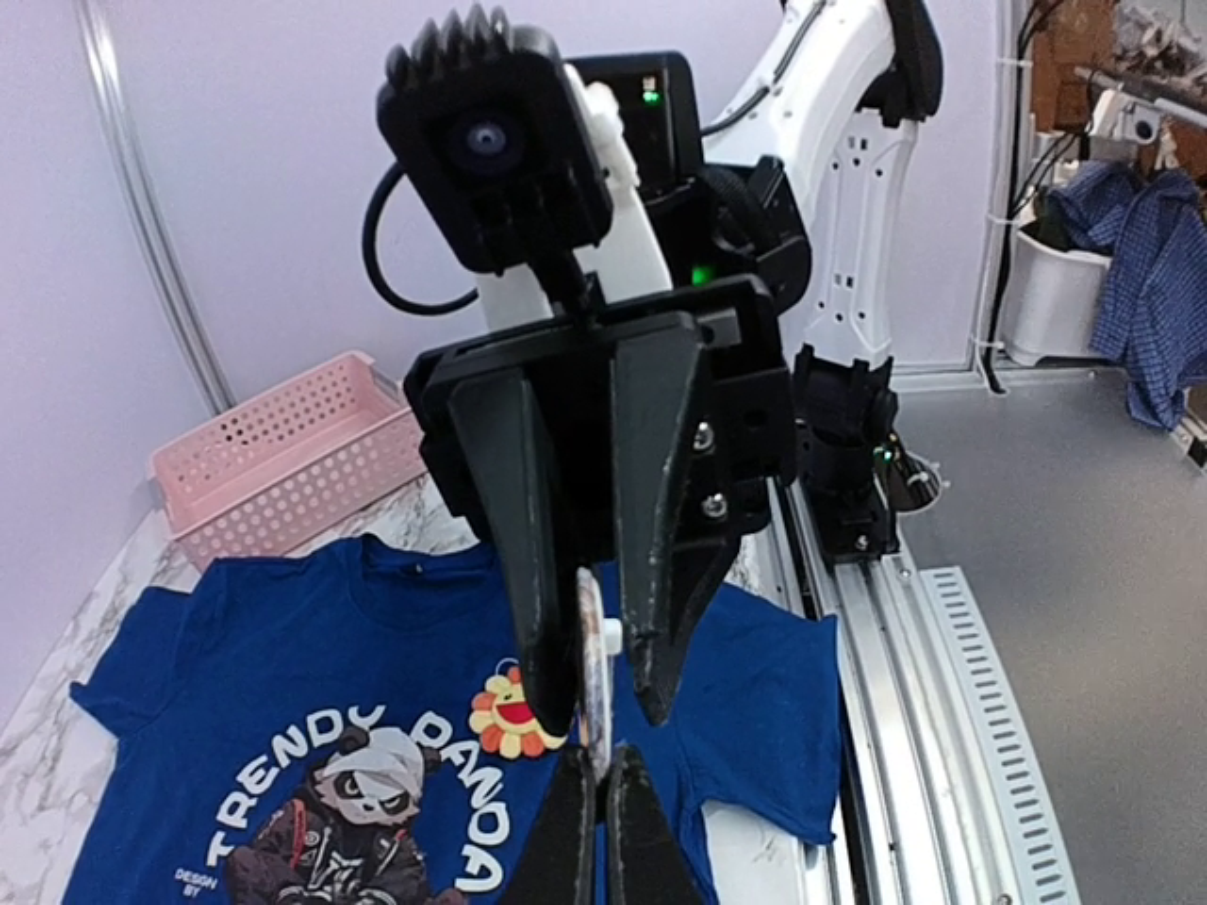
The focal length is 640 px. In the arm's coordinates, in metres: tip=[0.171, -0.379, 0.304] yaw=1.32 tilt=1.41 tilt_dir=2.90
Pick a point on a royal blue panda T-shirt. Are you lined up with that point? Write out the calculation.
Royal blue panda T-shirt: pixel (332, 743)
Spot straight below the gripper: (599, 774)
Gap right in the picture ~ -0.221 m
Gap up in the picture ~ 0.162 m
Picture right, in the arm's axes = (cos(yaw), sin(yaw)) = (cos(1.32), sin(1.32)) = (0.248, 0.969)
Picture up, in the arm's axes = (-sin(yaw), cos(yaw)) = (-0.969, 0.248)
Move = gap right * picture right + gap up * picture up = -0.221 * (0.248, 0.969) + 0.162 * (-0.969, 0.248) = (-0.212, -0.174) m
Target = tip + move = (0.171, -0.379) + (-0.212, -0.174) = (-0.041, -0.553) m
Length of the move = sqrt((-0.212)**2 + (-0.174)**2) = 0.274 m
Lined up (within 0.02 m)? 0.274 >= 0.02, so no
